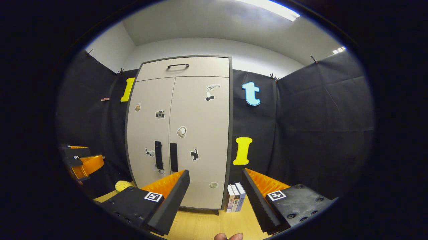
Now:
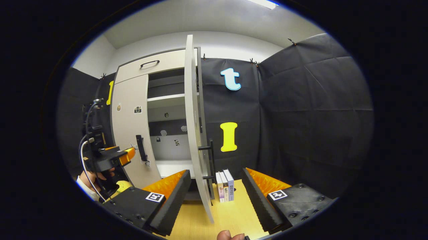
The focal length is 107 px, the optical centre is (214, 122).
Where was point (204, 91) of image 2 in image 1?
hidden
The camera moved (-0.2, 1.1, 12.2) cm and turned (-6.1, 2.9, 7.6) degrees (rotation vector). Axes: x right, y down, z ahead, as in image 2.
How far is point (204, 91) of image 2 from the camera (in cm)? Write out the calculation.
Match in image 1: hidden, so can't triangulate
Depth ≈ 86.5 cm
